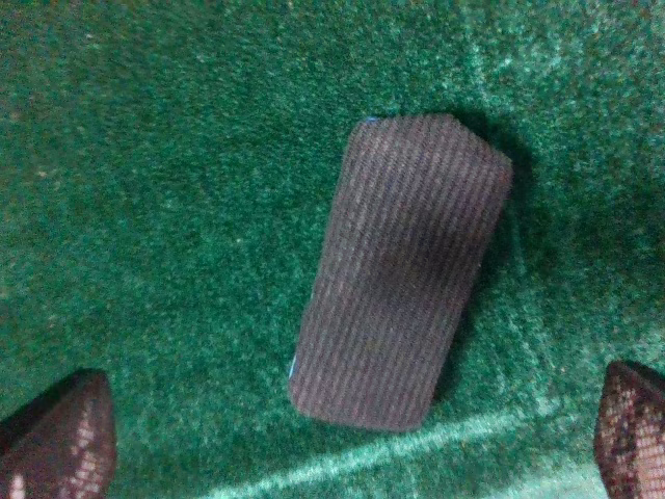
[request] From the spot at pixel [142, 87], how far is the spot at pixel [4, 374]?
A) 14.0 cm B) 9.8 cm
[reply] A
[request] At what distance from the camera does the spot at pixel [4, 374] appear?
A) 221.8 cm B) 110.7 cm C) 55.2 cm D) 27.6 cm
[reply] D
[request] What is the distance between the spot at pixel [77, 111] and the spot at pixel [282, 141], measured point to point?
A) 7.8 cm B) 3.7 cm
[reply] A
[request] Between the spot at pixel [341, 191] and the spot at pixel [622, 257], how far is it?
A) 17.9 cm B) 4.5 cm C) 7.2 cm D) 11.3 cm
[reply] D
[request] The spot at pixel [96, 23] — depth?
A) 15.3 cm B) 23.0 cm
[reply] B
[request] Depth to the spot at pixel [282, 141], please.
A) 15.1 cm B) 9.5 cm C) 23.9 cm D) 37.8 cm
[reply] C
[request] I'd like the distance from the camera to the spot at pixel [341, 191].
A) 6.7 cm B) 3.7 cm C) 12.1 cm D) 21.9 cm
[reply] D
